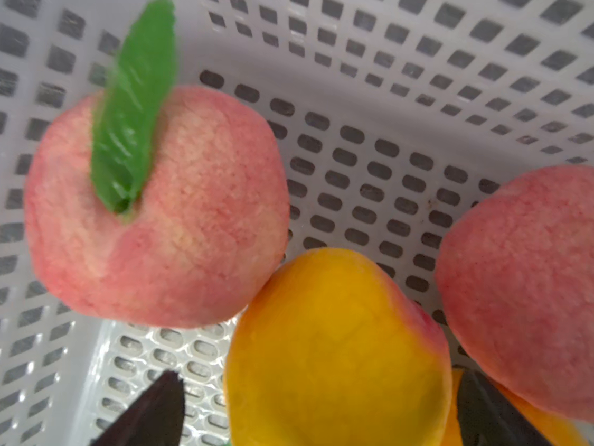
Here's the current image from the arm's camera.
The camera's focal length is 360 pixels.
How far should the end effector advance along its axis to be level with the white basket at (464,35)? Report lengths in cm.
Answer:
4.3 cm
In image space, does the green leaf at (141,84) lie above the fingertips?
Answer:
Yes
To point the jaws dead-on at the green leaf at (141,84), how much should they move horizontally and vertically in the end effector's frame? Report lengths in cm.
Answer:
Left 4.2 cm, up 7.2 cm
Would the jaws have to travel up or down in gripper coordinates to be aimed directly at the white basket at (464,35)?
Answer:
Up
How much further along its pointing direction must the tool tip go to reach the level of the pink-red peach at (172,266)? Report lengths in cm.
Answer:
0.6 cm
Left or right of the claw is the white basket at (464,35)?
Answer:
Right
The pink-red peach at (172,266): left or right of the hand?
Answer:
Left
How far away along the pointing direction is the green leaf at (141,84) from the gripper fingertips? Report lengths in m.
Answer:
0.021 m
